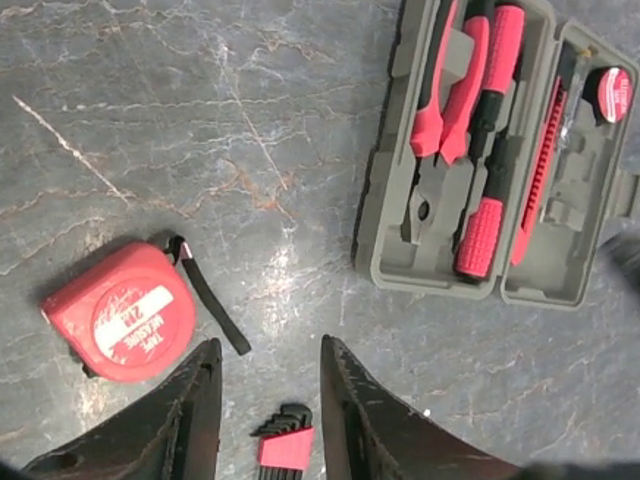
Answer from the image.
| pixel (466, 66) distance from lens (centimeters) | 37 |
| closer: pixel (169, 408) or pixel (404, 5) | pixel (169, 408) |
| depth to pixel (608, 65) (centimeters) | 47 |
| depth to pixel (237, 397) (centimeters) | 32 |
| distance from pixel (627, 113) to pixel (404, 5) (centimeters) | 24 |
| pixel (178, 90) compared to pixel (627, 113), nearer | pixel (178, 90) |
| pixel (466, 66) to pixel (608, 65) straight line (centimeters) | 17 |
